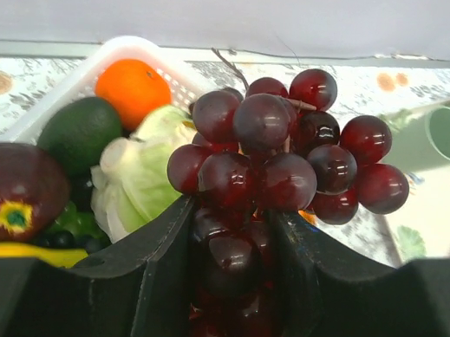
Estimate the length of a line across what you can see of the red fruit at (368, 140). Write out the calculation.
Physical span ≈ 1.9 cm
Edge pixels: (351, 120), (383, 156)
Apparent span = √((383 - 351)² + (156 - 120)²) = 48 px
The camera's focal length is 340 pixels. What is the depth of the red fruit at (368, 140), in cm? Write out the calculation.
Depth = focal length × physical span / apparent span = 340 × 1.9 / 48 = 13.5 cm
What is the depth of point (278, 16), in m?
0.46
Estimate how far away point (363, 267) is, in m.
0.07
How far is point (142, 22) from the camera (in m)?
0.43
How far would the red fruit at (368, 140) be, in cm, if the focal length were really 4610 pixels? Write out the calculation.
Depth = focal length × physical span / apparent span = 4610 × 1.9 / 48 = 182.5 cm
